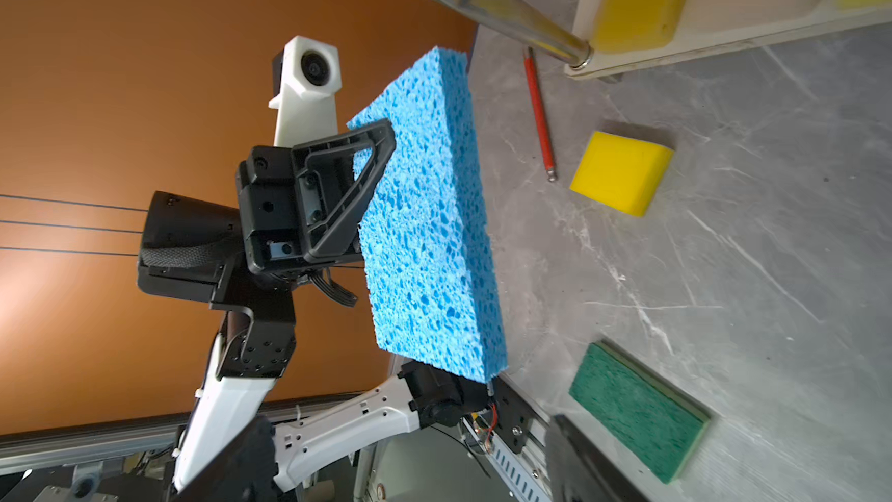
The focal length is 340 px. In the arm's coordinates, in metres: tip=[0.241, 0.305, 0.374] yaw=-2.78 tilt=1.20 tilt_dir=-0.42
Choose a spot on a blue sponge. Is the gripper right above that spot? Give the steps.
Blue sponge: pixel (424, 222)
Spot straight below the gripper: (816, 363)
Error right in the picture ~ -0.029 m
Error up in the picture ~ 0.068 m
Picture right, in the arm's axes = (cos(yaw), sin(yaw)) = (cos(-2.78), sin(-2.78)) = (-0.935, -0.354)
Picture up, in the arm's axes = (-sin(yaw), cos(yaw)) = (0.354, -0.935)
Move = error right * picture right + error up * picture up = -0.029 * (-0.935, -0.354) + 0.068 * (0.354, -0.935) = (0.051, -0.053) m
New position = tip + move = (0.241, 0.305) + (0.051, -0.053) = (0.292, 0.252) m
Length of the move = sqrt(0.051**2 + (-0.053)**2) = 0.074 m
Lined up (within 0.02 m)? 0.074 >= 0.02, so no
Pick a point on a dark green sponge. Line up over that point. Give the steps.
Dark green sponge: pixel (641, 409)
Spot straight below the gripper: (816, 363)
Error right in the picture ~ -0.124 m
Error up in the picture ~ -0.050 m
Picture right, in the arm's axes = (cos(yaw), sin(yaw)) = (cos(-2.78), sin(-2.78)) = (-0.935, -0.354)
Picture up, in the arm's axes = (-sin(yaw), cos(yaw)) = (0.354, -0.935)
Move = error right * picture right + error up * picture up = -0.124 * (-0.935, -0.354) + (-0.050) * (0.354, -0.935) = (0.098, 0.091) m
New position = tip + move = (0.241, 0.305) + (0.098, 0.091) = (0.339, 0.396) m
Length of the move = sqrt(0.098**2 + 0.091**2) = 0.134 m
Lined up already (within 0.02 m)? 0.134 >= 0.02, so no
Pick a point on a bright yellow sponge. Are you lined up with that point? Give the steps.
Bright yellow sponge: pixel (625, 165)
Spot straight below the gripper: (816, 363)
Error right in the picture ~ -0.097 m
Error up in the picture ~ 0.188 m
Picture right, in the arm's axes = (cos(yaw), sin(yaw)) = (cos(-2.78), sin(-2.78)) = (-0.935, -0.354)
Picture up, in the arm's axes = (-sin(yaw), cos(yaw)) = (0.354, -0.935)
Move = error right * picture right + error up * picture up = -0.097 * (-0.935, -0.354) + 0.188 * (0.354, -0.935) = (0.157, -0.141) m
New position = tip + move = (0.241, 0.305) + (0.157, -0.141) = (0.398, 0.164) m
Length of the move = sqrt(0.157**2 + (-0.141)**2) = 0.211 m
Lined up (within 0.02 m)? 0.211 >= 0.02, so no
